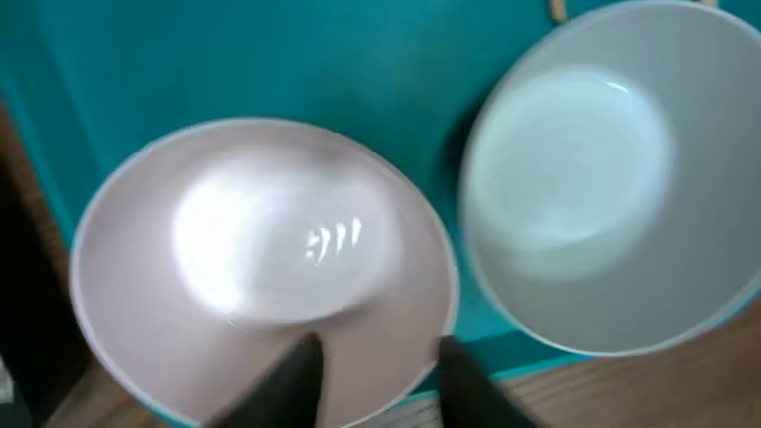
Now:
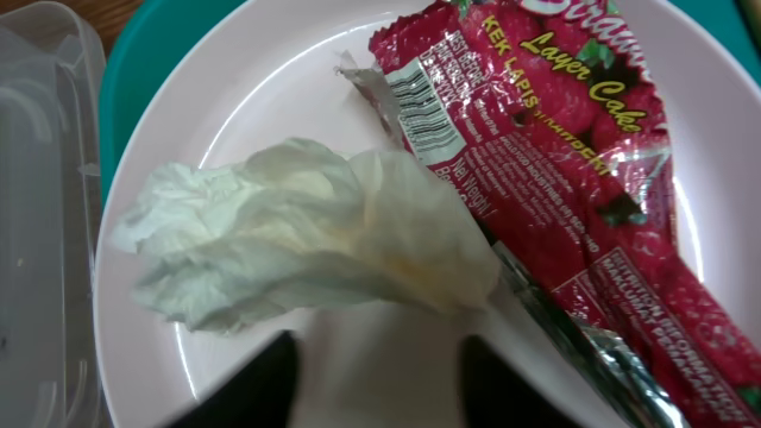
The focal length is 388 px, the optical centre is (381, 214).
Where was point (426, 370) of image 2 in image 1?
out of view
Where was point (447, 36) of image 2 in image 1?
out of view
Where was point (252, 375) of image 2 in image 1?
on the gripper
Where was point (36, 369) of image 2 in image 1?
out of view
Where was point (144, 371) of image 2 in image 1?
out of view
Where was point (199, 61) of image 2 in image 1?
out of view
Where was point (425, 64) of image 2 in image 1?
out of view
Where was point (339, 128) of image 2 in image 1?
out of view
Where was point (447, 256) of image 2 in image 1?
out of view
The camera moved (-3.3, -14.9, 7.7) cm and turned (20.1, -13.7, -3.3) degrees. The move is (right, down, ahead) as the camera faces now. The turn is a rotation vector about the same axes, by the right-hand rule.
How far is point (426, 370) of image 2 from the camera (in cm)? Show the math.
In image 1: out of view, so can't triangulate
Depth by eye ~ 11.3 cm
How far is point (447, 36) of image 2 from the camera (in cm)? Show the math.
In image 1: out of view, so can't triangulate
Depth by eye ~ 10.9 cm
